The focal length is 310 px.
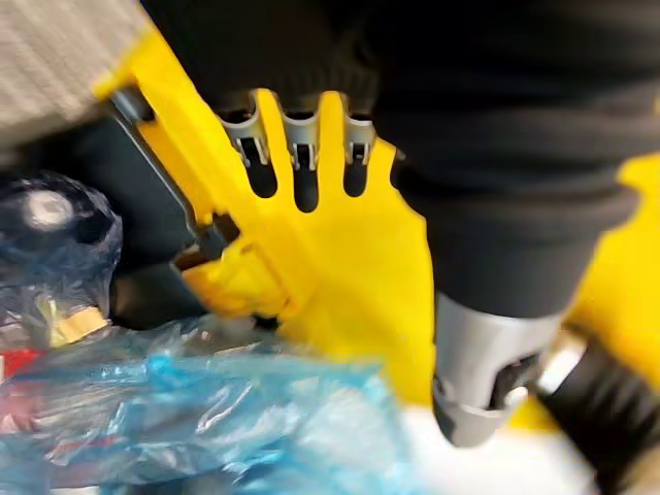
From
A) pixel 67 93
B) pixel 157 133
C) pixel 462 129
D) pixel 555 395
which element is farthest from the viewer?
pixel 67 93

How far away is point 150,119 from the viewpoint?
22.3 centimetres

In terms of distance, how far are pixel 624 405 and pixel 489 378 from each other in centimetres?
10.7

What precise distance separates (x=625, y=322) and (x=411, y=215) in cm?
18.9

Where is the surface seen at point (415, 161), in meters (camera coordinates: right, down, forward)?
(0.016, -0.020, 0.065)

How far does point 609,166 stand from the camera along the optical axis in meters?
0.058

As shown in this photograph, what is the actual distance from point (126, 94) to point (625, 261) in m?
0.366

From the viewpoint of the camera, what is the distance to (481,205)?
0.065 m

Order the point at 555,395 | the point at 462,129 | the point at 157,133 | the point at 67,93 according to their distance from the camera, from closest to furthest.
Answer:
1. the point at 462,129
2. the point at 555,395
3. the point at 157,133
4. the point at 67,93

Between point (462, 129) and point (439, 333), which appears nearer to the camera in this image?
point (462, 129)

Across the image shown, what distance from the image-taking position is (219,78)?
0.070 meters

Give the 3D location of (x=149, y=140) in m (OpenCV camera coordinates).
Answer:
(-0.138, -0.084, 0.227)

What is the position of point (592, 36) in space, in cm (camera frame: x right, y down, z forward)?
(2.9, -2.5, 3.5)

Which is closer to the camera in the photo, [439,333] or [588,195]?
[588,195]

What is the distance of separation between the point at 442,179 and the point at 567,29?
0.033 m

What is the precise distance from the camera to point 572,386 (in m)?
0.162

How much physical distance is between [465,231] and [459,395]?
0.075 metres

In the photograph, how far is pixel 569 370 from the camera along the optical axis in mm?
163

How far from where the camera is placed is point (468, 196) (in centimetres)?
6.6

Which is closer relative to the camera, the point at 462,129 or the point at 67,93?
the point at 462,129

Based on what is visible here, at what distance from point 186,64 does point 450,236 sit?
70 mm

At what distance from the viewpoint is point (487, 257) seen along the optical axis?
7.4 centimetres

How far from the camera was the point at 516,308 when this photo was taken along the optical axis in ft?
0.272
